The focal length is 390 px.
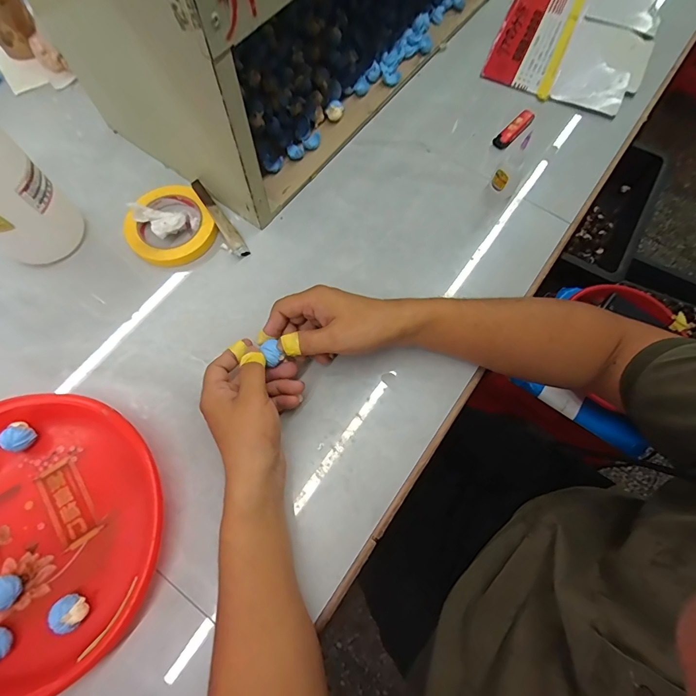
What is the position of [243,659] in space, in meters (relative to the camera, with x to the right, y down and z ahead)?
(-0.077, 0.229, 0.288)

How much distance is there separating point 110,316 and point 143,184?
0.618 feet

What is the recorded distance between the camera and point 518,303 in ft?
1.341

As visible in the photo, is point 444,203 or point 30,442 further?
point 444,203

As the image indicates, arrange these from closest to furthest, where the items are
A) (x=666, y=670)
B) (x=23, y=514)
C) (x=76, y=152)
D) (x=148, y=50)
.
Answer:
(x=666, y=670)
(x=148, y=50)
(x=23, y=514)
(x=76, y=152)

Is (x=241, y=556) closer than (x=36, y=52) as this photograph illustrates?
Yes

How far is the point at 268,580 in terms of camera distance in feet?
1.024

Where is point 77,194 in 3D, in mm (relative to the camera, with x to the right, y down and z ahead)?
(-352, -200, 509)

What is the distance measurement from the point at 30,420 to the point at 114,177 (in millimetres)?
321

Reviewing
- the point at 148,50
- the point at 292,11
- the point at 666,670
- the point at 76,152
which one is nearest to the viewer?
the point at 666,670

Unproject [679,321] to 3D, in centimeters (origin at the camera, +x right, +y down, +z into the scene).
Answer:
(62.1, -5.1, 73.3)

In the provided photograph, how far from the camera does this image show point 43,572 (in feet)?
1.195

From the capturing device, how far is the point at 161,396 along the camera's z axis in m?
0.427

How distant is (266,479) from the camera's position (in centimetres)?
33.7

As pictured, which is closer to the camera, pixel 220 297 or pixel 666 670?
pixel 666 670

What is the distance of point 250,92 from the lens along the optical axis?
550 millimetres

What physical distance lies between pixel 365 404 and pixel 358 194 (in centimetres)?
27.9

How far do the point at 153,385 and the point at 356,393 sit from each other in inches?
8.82

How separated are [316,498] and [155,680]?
0.667 ft

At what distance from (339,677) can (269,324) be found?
38.12 inches

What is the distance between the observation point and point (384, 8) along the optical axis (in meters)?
0.584

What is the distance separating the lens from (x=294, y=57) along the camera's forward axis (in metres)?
0.561

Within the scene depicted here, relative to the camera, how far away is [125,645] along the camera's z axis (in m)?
0.348
